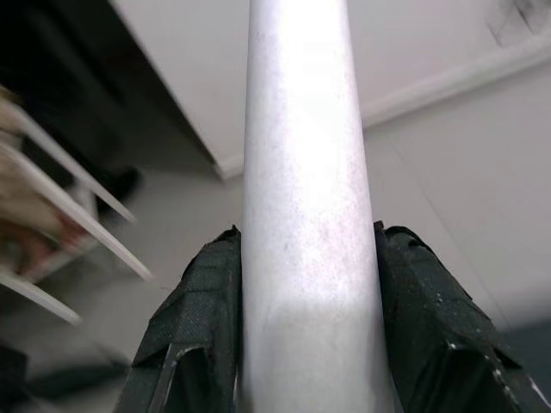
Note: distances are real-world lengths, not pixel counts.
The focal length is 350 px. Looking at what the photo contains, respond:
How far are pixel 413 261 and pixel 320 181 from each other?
2.6 centimetres

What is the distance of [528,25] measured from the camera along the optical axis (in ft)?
3.27

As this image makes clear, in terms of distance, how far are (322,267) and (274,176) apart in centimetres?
2.3

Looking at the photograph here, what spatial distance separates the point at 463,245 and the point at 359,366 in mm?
948

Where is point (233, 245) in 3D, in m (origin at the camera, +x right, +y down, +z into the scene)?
(-0.010, 0.010, 0.081)

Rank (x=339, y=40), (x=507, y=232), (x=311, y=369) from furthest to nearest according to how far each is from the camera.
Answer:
(x=507, y=232) > (x=339, y=40) > (x=311, y=369)

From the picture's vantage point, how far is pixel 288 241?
0.245 ft

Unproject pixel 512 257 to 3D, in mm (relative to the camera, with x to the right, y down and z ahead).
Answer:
(578, 139, 850)

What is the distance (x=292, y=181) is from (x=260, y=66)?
3.6cm

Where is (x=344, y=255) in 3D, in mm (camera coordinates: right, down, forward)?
(15, 11, 74)

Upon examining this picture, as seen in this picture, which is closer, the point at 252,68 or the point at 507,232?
the point at 252,68

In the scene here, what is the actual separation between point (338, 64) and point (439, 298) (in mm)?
63

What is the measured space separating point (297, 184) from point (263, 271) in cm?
2.1

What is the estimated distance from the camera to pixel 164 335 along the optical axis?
60 millimetres

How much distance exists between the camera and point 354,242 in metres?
0.08

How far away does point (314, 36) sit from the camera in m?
0.09

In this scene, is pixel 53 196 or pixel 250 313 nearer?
pixel 250 313

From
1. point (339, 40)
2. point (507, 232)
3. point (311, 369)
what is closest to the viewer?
point (311, 369)

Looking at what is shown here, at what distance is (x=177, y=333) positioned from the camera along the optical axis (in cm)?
5.9

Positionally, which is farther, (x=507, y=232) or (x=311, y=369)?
(x=507, y=232)

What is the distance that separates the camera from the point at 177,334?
0.192 feet

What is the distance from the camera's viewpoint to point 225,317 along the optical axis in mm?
65

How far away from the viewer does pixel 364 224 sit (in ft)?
0.26
